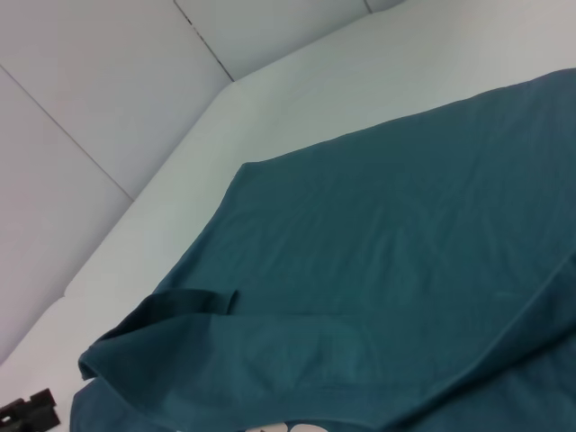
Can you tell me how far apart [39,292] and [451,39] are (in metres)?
0.719

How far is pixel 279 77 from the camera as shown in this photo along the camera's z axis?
101.3 centimetres

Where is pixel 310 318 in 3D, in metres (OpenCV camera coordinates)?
(0.015, 0.083, 0.452)

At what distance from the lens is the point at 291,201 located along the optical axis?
0.627 metres

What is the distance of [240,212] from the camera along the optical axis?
683 millimetres

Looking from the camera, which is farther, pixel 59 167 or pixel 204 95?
pixel 204 95

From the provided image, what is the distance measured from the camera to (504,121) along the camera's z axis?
49.2 centimetres

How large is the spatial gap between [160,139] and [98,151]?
0.137 m

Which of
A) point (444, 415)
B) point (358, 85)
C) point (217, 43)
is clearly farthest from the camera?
point (217, 43)

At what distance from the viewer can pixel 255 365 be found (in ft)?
1.477

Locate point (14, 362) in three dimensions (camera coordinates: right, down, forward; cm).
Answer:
(-39.8, 20.6, 78.7)

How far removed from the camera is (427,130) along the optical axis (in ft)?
1.829

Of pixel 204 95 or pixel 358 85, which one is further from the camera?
pixel 204 95

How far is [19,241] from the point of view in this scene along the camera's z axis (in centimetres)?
86.4

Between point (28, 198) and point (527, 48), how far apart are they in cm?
74.8

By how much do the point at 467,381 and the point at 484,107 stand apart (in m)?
0.301

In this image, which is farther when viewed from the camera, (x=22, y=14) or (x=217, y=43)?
(x=217, y=43)

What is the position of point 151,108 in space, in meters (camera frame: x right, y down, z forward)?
(-0.276, -0.214, 1.068)

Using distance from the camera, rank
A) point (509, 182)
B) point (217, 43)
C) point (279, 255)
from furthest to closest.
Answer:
point (217, 43) > point (279, 255) > point (509, 182)

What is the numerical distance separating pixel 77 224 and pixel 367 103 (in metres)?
0.544

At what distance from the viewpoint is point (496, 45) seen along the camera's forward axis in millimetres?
606

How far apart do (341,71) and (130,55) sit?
44.0 centimetres

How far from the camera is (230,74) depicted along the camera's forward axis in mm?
1201
